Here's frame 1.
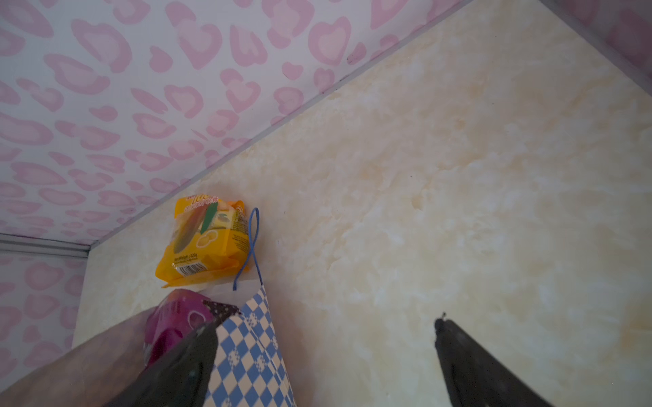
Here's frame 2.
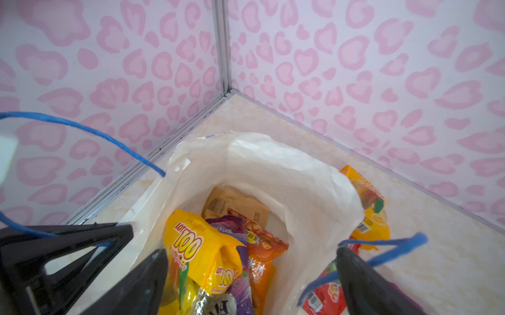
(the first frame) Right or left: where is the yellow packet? left
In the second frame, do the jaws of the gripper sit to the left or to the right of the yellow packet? left
